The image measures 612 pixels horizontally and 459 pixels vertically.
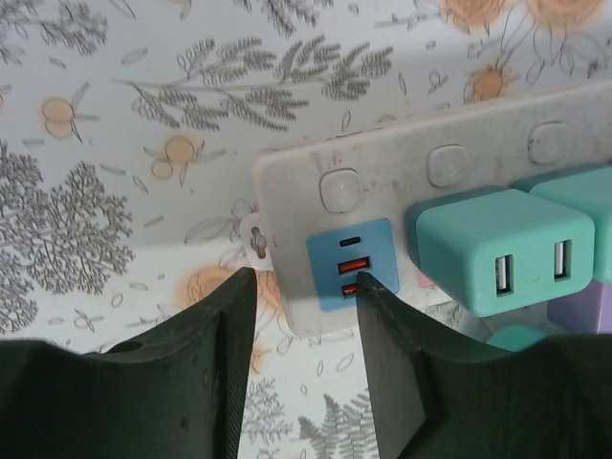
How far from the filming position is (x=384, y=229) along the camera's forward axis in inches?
5.63

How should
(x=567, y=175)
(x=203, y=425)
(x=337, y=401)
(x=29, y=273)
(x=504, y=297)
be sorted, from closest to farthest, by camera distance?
1. (x=203, y=425)
2. (x=504, y=297)
3. (x=567, y=175)
4. (x=29, y=273)
5. (x=337, y=401)

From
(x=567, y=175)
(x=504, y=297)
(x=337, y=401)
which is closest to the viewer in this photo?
(x=504, y=297)

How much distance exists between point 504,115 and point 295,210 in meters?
0.085

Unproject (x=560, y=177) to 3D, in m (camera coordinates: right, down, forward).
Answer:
(0.095, -0.019, 0.136)

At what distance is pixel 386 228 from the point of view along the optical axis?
14.3cm

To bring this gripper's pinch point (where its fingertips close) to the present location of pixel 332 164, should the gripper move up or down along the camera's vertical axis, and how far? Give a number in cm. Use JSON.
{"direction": "up", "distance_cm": 4.2}

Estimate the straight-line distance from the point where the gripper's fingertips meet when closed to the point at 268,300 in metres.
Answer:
0.040

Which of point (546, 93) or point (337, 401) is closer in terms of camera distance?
point (546, 93)

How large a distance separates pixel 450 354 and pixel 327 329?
0.092 meters

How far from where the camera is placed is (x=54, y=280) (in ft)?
0.543

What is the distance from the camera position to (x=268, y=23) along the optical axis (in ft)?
0.484

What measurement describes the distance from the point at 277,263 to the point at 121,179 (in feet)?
0.250

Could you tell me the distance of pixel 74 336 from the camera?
0.174m

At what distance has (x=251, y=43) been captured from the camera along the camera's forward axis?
0.149 metres

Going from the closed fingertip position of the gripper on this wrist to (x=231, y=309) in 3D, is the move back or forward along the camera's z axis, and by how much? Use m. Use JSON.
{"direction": "back", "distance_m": 0.046}

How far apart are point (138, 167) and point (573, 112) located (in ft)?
0.569

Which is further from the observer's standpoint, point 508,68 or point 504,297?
point 508,68

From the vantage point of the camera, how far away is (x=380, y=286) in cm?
12.1

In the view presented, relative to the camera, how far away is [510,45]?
0.162 m

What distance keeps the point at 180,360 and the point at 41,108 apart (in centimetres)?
13.4

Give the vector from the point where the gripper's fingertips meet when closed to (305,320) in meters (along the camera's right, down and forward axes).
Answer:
(0.000, 0.018, 0.003)

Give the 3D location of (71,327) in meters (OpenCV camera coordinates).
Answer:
(-0.108, 0.045, 0.173)

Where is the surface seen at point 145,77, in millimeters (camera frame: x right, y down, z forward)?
(-62, -60, 147)

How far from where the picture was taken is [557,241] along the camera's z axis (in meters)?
0.105

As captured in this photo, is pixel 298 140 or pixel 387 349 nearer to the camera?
pixel 387 349

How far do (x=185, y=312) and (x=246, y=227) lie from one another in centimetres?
7.5
